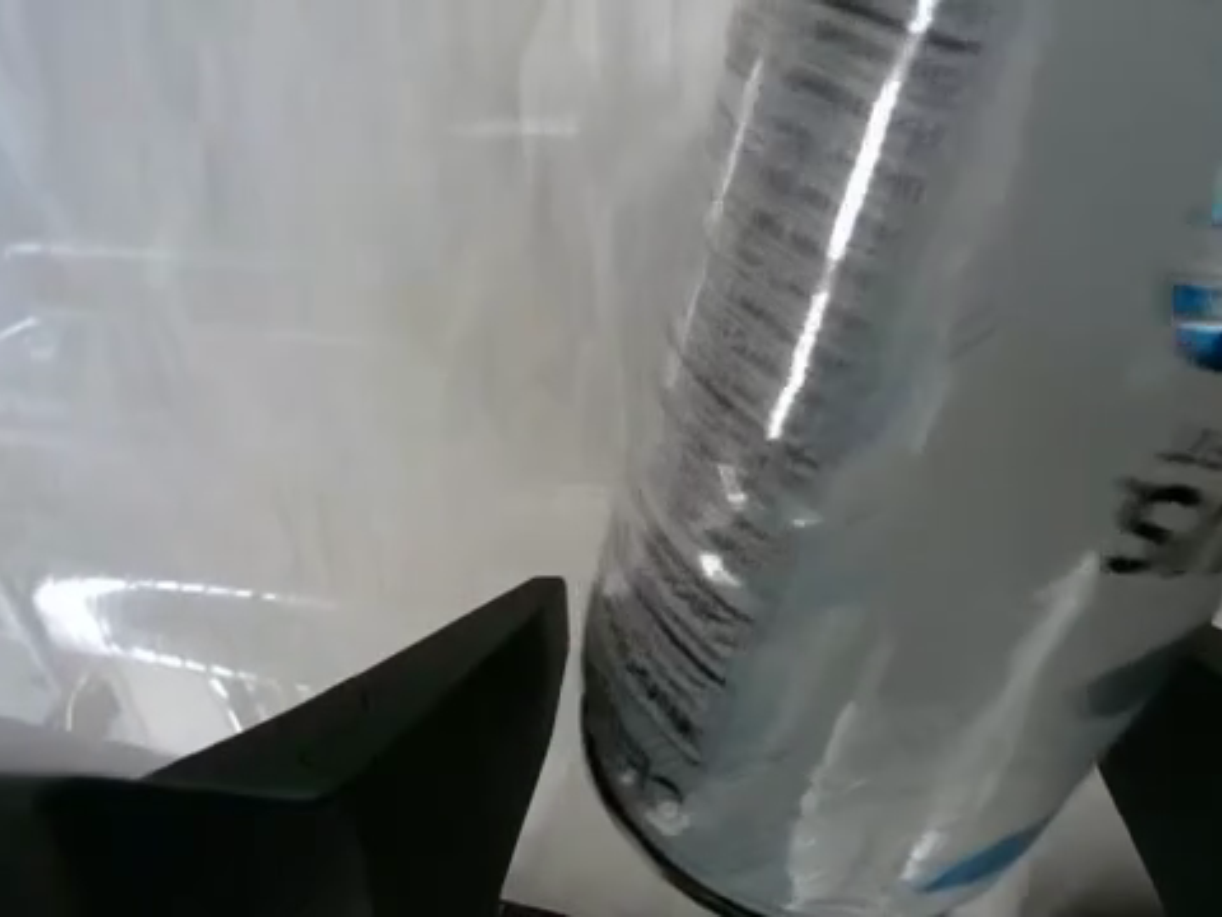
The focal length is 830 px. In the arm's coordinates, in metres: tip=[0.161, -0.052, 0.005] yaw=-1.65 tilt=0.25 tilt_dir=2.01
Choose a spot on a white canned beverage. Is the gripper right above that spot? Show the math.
White canned beverage: pixel (953, 533)
Spot straight below the gripper: (820, 553)
Gap right in the image ≈ 0.015 m
Gap up in the image ≈ 0.031 m
Image right, in the arm's axes = (cos(yaw), sin(yaw)) = (cos(-1.65), sin(-1.65)) = (-0.079, -0.997)
Image up, in the arm's axes = (-sin(yaw), cos(yaw)) = (0.997, -0.079)
Move = gap right * image right + gap up * image up = 0.015 * (-0.079, -0.997) + 0.031 * (0.997, -0.079) = (0.030, -0.017) m
Goal = tip + move = (0.161, -0.052) + (0.030, -0.017) = (0.191, -0.069) m
Length of the move = sqrt(0.030^2 + (-0.017)^2) = 0.034 m
Lined up (within 0.02 m)? 0.034 >= 0.02, so no
